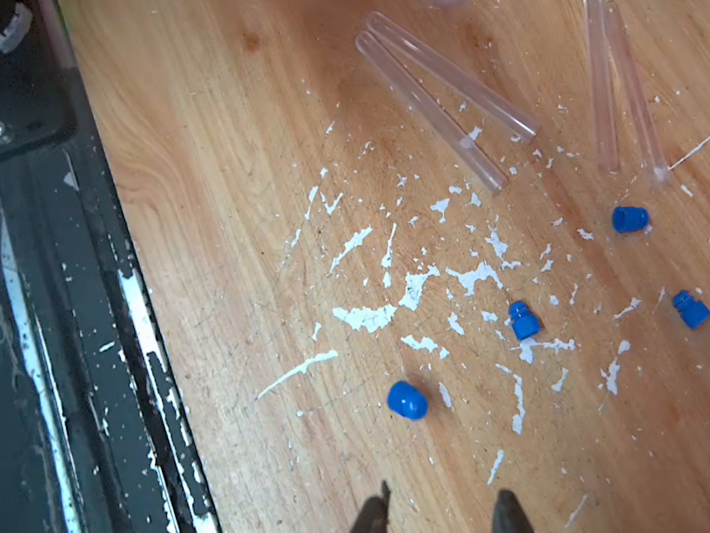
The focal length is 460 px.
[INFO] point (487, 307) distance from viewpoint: 282mm
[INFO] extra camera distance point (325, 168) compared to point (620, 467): 72mm
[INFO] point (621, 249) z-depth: 281mm
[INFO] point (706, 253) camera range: 273mm
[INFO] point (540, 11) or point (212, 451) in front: Point (212, 451)
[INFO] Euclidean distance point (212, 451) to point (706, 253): 334mm
